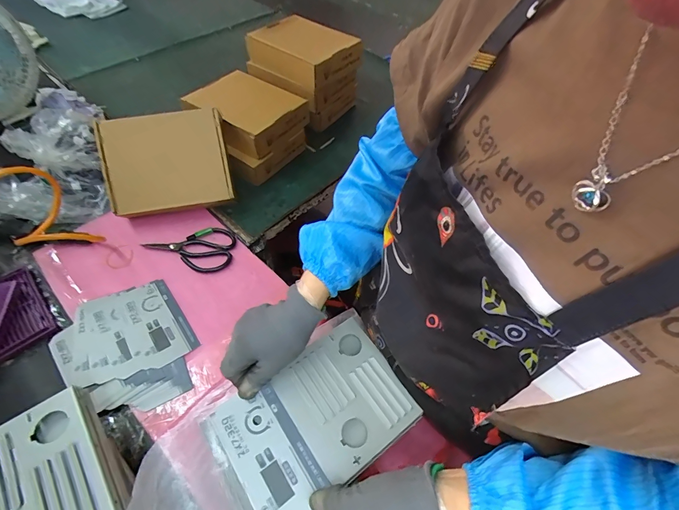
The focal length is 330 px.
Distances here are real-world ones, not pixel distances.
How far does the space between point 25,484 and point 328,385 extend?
0.309m

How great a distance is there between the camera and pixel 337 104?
861 millimetres

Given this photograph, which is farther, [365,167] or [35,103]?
[35,103]

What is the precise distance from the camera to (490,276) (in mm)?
203

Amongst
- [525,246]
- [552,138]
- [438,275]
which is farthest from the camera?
[438,275]

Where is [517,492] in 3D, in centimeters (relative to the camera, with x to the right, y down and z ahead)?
(14.0, 18.7, 26.4)

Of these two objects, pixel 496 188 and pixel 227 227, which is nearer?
pixel 496 188

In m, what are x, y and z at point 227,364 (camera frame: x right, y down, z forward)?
(-0.126, 0.124, 0.379)

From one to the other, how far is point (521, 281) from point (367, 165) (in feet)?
0.865

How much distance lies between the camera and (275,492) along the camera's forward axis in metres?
0.354

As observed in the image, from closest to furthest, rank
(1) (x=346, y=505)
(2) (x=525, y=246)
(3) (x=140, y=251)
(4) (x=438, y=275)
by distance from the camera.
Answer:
1. (2) (x=525, y=246)
2. (4) (x=438, y=275)
3. (1) (x=346, y=505)
4. (3) (x=140, y=251)

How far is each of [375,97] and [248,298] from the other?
30.35 inches

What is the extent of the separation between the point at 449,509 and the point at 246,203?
1.982 feet

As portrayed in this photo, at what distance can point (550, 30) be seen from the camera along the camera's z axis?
0.542 ft

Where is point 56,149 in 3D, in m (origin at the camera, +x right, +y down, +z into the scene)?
(-0.545, -0.203, 0.646)

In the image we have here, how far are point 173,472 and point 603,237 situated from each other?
488 millimetres

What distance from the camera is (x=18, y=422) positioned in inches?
13.86

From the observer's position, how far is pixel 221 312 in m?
0.556

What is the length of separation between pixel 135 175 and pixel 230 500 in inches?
31.25

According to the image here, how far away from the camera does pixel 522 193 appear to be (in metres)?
0.180

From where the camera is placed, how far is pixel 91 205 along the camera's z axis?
64.8 cm

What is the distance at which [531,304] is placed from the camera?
184mm

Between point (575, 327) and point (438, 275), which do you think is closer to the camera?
point (575, 327)
